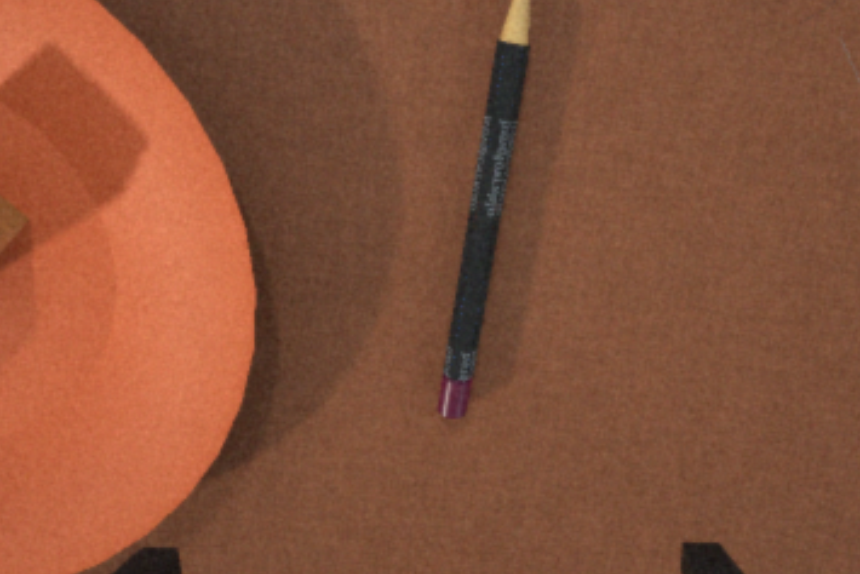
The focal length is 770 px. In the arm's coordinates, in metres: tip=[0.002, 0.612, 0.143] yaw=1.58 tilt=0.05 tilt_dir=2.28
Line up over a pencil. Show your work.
Pencil: pixel (485, 202)
Where the gripper would land: (457, 247)
Offset right in the picture ≈ 0.008 m
Offset up in the picture ≈ 0.016 m
Picture right, in the arm's axes = (cos(yaw), sin(yaw)) = (cos(1.58), sin(1.58)) = (-0.009, 1.000)
Picture up, in the arm's axes = (-sin(yaw), cos(yaw)) = (-1.000, -0.009)
Move = offset right · picture right + offset up · picture up = 0.008 · (-0.009, 1.000) + 0.016 · (-1.000, -0.009) = (-0.016, 0.008) m
Goal = tip + move = (0.002, 0.612) + (-0.016, 0.008) = (-0.014, 0.620) m
Length of the move = √((-0.016)² + 0.008²) = 0.018 m
Lined up before moving (within 0.02 m)? 0.018 < 0.02, so yes
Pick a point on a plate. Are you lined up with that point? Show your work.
Plate: pixel (47, 335)
Where the gripper would land: (457, 247)
Offset right in the picture ≈ -0.110 m
Offset up in the picture ≈ -0.021 m
Picture right, in the arm's axes = (cos(yaw), sin(yaw)) = (cos(1.58), sin(1.58)) = (-0.009, 1.000)
Picture up, in the arm's axes = (-sin(yaw), cos(yaw)) = (-1.000, -0.009)
Move = offset right · picture right + offset up · picture up = -0.110 · (-0.009, 1.000) + (-0.021) · (-1.000, -0.009) = (0.022, -0.110) m
Goal = tip + move = (0.002, 0.612) + (0.022, -0.110) = (0.024, 0.502) m
Length of the move = √(0.022² + (-0.110)²) = 0.112 m
Lined up (within 0.02 m)? 0.112 ≥ 0.02, so no
